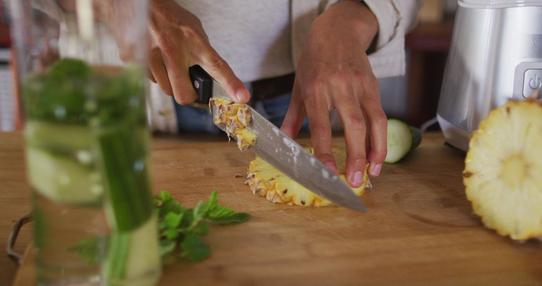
Q1. I want to know how far the cucumber piece seen at x=62, y=178 is from the camera.
1) 29.1 cm
2) 51.5 cm
A1. 2) 51.5 cm

Q2. How long is the cucumber piece seen at x=62, y=178 in reality?
1) 11.6 cm
2) 2.9 cm
3) 5.8 cm
A2. 3) 5.8 cm

Q3. Not the pixel distance, the real one: how far is the cucumber piece seen at x=62, y=178 from the pineapple slice seen at x=288, y=186?
1) 35.4 cm
2) 24.9 cm
A3. 2) 24.9 cm

Q4. Do you know how wide the mint sprig seen at x=190, y=224 is?
1) 3.3 cm
2) 6.0 cm
A4. 2) 6.0 cm

Q5. Find the depth of the chef's knife.
1) 46.4 cm
2) 70.1 cm
3) 30.7 cm
4) 106.0 cm
A5. 2) 70.1 cm

Q6. how long is the pineapple slice seen at x=288, y=186
1) 11.7 cm
2) 6.9 cm
3) 19.7 cm
A6. 1) 11.7 cm

Q7. how far between the chef's knife seen at x=282, y=150 and the mint sprig seen at x=190, y=224
1) 12.6 cm
2) 6.5 cm
A7. 1) 12.6 cm

Q8. How far does the mint sprig seen at x=190, y=224 lie from the point of view of this shot?
1) 105.8 cm
2) 62.3 cm
3) 179.6 cm
A8. 2) 62.3 cm

